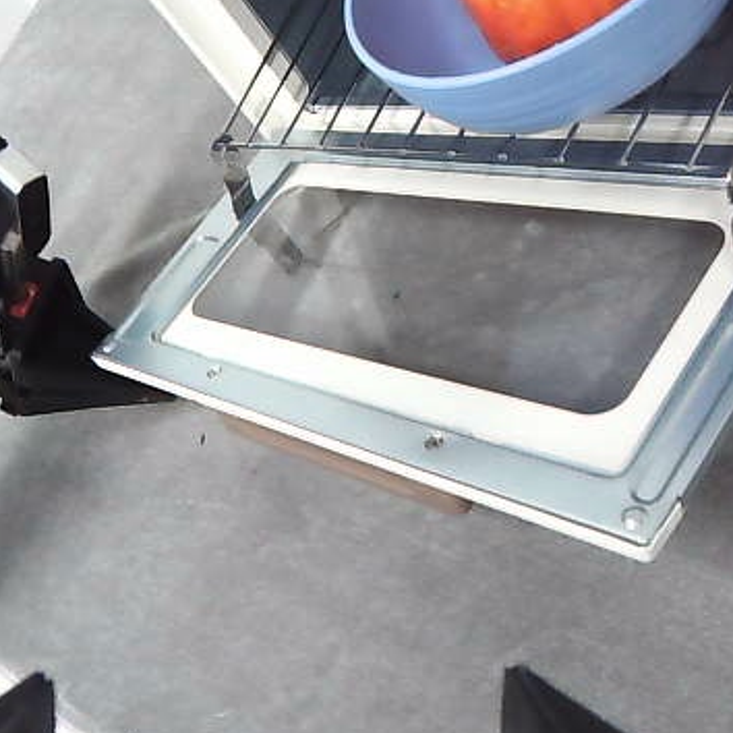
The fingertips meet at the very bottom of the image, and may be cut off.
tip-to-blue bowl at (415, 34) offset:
5.1 centimeters right, 9.9 centimeters up, 26.9 centimeters forward
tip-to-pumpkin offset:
8.4 centimeters right, 10.1 centimeters up, 24.3 centimeters forward
